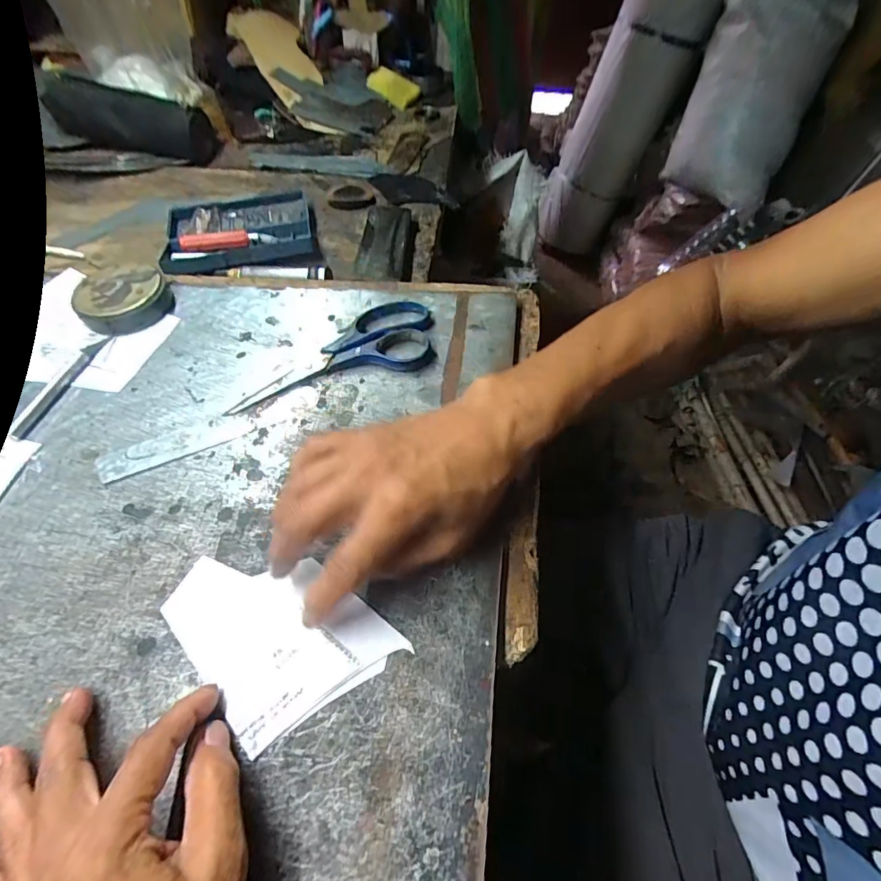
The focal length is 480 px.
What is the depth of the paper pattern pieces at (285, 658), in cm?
27.6
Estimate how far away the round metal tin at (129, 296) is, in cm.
43.2
